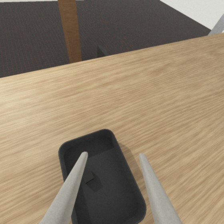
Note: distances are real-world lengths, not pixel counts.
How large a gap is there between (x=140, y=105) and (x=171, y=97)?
0.565 ft

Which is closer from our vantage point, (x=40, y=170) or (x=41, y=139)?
(x=40, y=170)

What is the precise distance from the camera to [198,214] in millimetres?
348

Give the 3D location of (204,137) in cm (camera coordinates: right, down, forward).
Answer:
(37.5, 10.2, 49.1)

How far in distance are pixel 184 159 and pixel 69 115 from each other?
451mm

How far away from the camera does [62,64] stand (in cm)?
194.9

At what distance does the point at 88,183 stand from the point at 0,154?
28.6 cm

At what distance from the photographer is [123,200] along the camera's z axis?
34.4 cm

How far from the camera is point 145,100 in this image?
1.840 feet

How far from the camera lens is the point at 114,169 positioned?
384mm

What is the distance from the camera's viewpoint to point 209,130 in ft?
1.682

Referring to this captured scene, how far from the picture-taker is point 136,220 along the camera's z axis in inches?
11.38

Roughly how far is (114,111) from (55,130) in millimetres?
236

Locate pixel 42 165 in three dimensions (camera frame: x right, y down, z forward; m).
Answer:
(-0.212, 0.161, 0.370)

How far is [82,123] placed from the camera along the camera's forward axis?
46.1 centimetres

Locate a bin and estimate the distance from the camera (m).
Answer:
(108, 184), 0.360 m

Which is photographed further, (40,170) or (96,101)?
(96,101)

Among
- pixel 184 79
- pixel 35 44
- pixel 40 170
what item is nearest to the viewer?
pixel 40 170
